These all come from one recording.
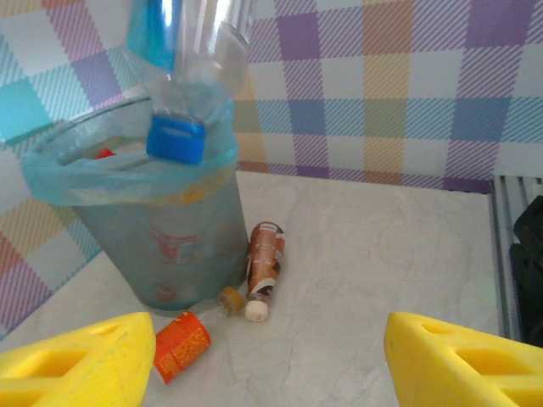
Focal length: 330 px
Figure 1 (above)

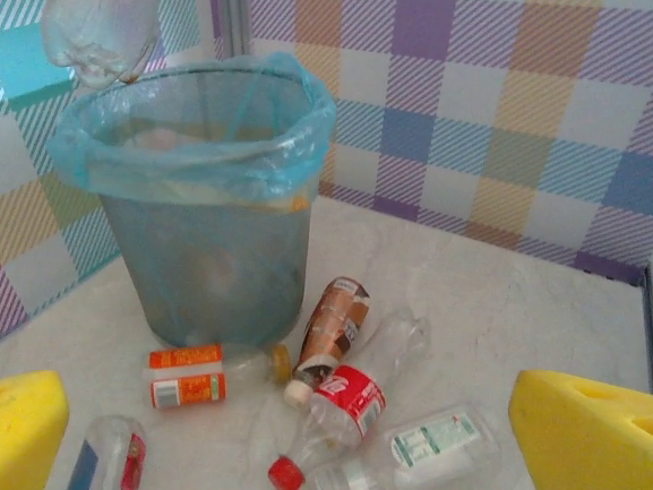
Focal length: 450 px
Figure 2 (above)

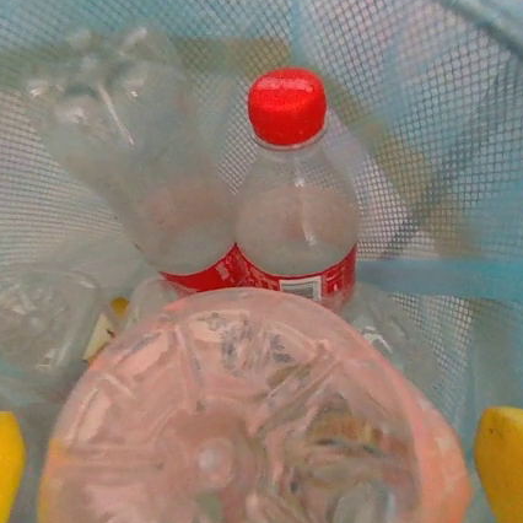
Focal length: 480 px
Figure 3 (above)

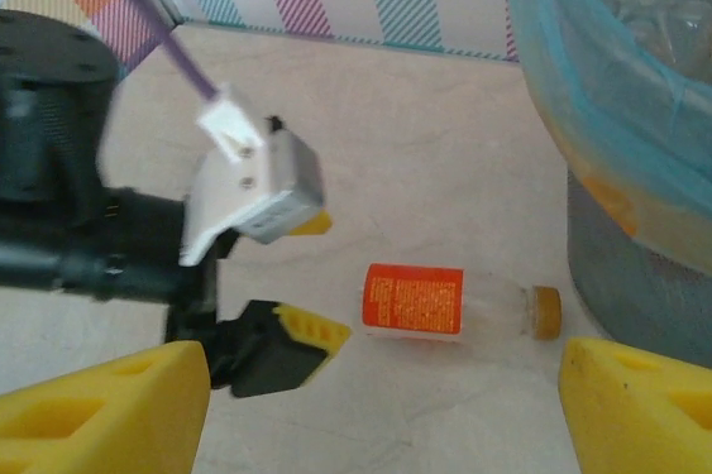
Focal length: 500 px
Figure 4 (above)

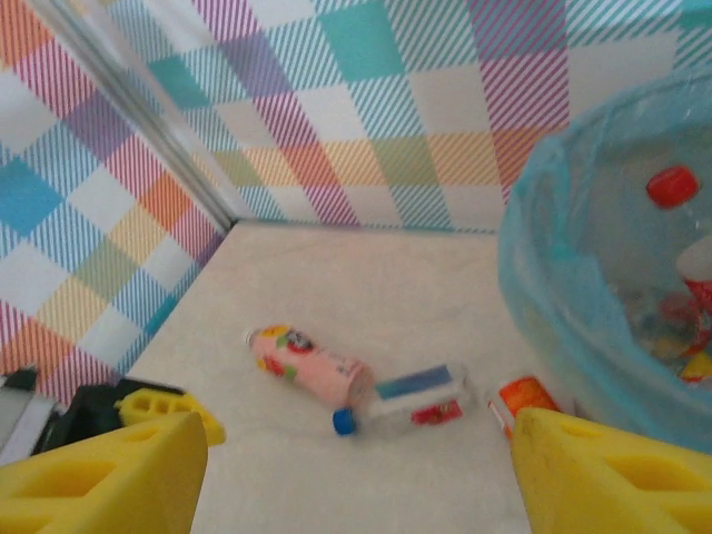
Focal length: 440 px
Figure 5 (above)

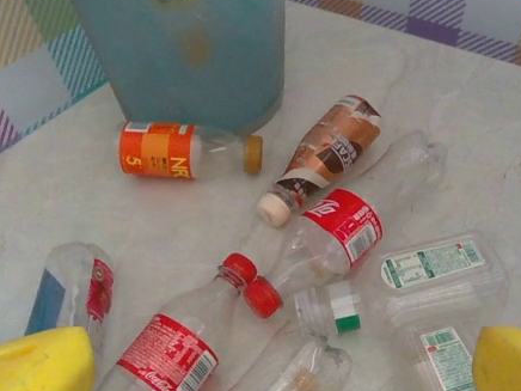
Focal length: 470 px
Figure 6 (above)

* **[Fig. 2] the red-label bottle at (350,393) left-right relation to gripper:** Right.
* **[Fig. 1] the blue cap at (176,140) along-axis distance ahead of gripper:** 10.3 cm.
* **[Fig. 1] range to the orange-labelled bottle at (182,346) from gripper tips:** 37.6 cm.
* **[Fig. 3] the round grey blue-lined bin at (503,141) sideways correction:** Right 8.2 cm.
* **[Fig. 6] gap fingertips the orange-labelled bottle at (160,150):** 41.7 cm.
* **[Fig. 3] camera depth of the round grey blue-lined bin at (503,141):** 15.1 cm.
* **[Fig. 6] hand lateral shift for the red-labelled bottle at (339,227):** Right 5.1 cm.
